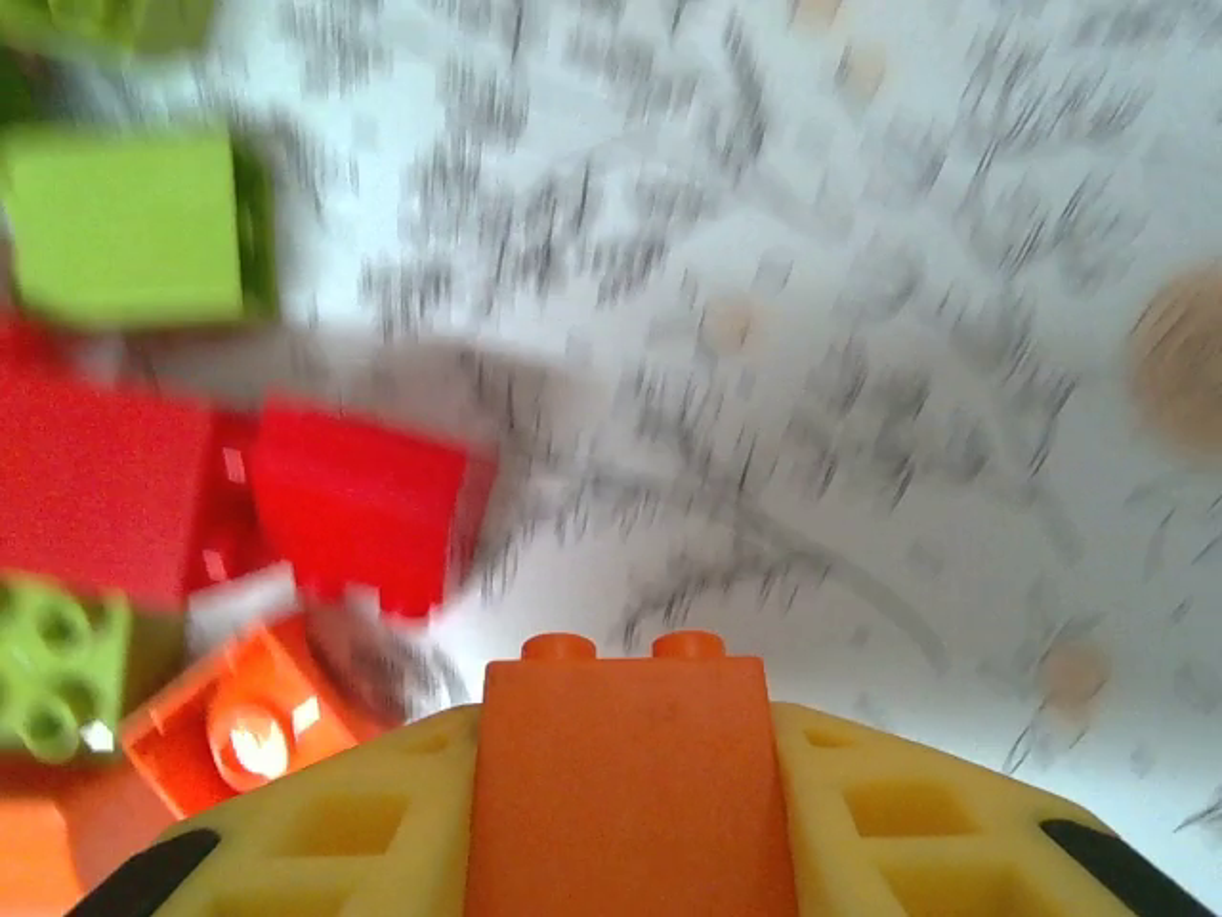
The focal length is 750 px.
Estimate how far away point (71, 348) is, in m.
0.14
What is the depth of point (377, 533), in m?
0.11
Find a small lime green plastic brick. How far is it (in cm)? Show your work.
Location: (142, 230)
Endpoints: (138, 134), (138, 329)
Span in the image = 329 - 134 = 195 px
Actual span ≈ 3.3 cm
Depth = focal length · actual span / span in the image = 750 · 3.3 / 195 = 12.7 cm
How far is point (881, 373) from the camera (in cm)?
14.2
